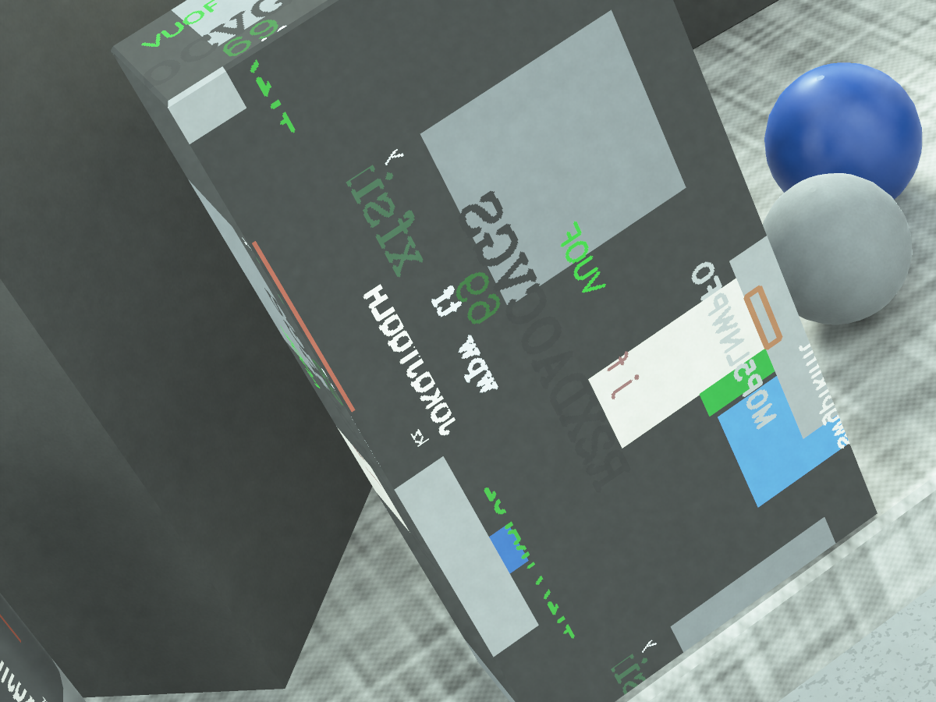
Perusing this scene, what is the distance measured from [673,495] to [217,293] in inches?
5.28

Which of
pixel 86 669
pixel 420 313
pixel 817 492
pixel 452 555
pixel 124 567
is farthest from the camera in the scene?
pixel 86 669

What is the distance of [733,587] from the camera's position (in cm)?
45.0

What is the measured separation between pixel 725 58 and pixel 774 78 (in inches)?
1.08

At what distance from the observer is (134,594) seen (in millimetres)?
489

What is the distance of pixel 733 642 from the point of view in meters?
0.45

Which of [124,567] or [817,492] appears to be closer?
[817,492]

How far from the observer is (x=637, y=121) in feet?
1.27

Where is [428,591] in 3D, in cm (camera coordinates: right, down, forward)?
(-1.0, 6.3, 50.5)

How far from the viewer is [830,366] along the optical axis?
50.9 cm

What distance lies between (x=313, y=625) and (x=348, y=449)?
0.05 metres

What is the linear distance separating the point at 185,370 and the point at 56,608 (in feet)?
0.25

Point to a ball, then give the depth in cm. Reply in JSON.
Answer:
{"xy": [839, 246], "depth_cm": 49.3}

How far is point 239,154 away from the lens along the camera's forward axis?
353 mm

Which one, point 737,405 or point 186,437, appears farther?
point 186,437

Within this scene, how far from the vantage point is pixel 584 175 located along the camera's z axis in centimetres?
38.7

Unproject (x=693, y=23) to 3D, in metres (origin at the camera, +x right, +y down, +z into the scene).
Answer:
(0.076, -0.111, 0.657)

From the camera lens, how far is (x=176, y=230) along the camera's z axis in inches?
18.94
